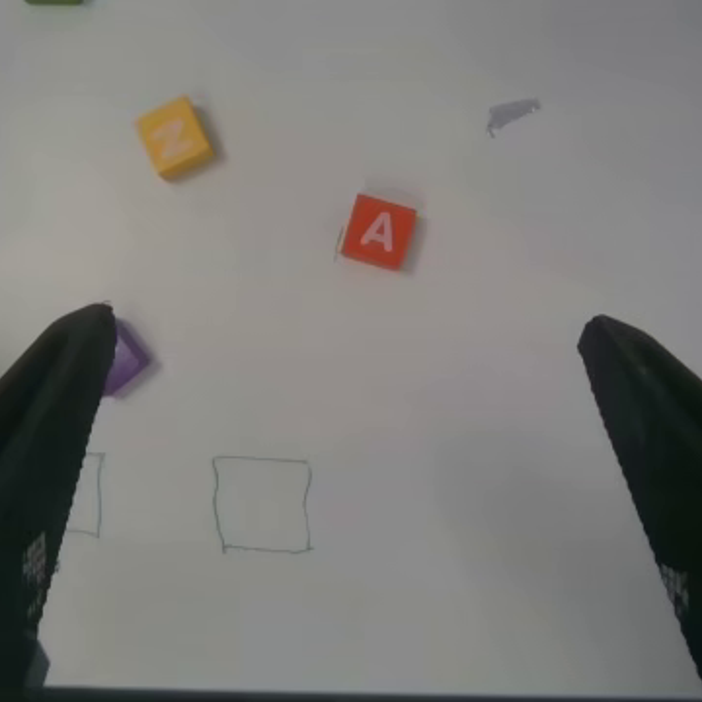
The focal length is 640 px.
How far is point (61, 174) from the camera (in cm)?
33.3
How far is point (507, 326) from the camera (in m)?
0.32
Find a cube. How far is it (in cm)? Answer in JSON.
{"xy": [377, 231], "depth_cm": 30.6}
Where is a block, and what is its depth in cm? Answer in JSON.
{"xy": [170, 129], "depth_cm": 31.2}
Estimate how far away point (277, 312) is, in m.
0.33
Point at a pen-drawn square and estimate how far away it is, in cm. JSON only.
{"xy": [260, 484], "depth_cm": 32.7}
